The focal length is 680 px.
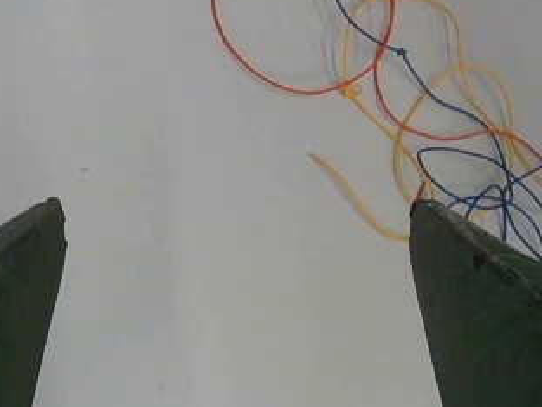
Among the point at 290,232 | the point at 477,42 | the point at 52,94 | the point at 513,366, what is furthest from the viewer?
the point at 477,42

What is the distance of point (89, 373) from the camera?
355mm

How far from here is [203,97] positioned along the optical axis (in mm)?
401

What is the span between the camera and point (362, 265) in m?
0.41

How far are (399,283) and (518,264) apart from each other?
1.036ft

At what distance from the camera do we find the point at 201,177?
392 millimetres

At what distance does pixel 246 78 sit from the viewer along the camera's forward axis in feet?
1.35

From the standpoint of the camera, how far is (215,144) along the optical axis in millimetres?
398

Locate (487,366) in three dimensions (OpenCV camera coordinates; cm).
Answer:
(3.3, 2.5, 10.8)

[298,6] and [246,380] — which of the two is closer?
[246,380]

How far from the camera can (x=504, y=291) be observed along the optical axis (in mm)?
99

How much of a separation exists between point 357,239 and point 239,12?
159mm

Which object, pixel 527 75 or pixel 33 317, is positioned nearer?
pixel 33 317

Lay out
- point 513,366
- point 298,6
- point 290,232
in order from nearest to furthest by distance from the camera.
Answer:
point 513,366
point 290,232
point 298,6

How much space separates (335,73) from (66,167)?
7.01 inches

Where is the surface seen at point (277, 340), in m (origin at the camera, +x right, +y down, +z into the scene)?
(0.003, 0.076, 0.390)

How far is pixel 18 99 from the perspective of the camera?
36.7 cm

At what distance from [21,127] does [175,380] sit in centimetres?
16.0

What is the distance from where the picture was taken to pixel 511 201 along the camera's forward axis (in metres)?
0.46

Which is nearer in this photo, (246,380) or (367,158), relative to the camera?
(246,380)

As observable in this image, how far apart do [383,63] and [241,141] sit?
0.12 meters

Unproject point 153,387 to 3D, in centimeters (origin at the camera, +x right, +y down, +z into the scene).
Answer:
(-6.2, 9.6, 36.4)

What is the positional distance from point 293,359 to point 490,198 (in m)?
0.17
